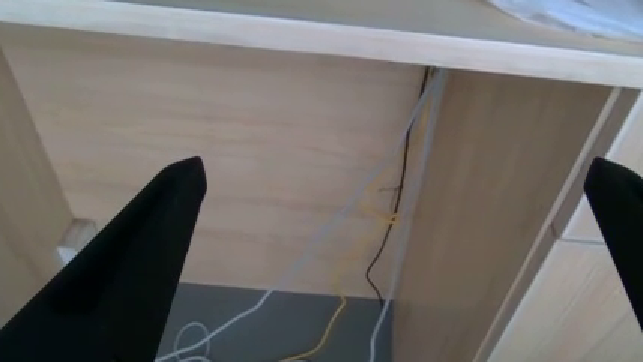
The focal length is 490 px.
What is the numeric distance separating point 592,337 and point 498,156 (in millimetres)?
199

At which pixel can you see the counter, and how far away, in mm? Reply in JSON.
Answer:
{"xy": [259, 3], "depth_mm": 288}

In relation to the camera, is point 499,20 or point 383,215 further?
point 383,215

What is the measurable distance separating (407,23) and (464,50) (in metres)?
0.04

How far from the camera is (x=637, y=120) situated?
297mm

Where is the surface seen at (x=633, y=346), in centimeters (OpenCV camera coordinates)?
(30.8, 16.3, 46.3)

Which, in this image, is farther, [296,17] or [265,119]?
[265,119]

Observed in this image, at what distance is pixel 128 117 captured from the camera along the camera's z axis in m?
0.93

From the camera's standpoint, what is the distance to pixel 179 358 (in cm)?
111.9

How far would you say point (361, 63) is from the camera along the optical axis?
814 mm

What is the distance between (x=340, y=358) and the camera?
1114 millimetres

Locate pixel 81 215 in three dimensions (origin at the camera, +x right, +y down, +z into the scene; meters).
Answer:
(-0.502, 0.075, 1.111)

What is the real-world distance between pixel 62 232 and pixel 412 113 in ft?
2.49

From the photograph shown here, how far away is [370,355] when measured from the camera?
111.5cm

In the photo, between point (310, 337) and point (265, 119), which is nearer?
point (265, 119)

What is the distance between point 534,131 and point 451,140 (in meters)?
0.29

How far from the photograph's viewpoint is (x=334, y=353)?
3.674 ft

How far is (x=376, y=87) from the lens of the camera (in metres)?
0.84
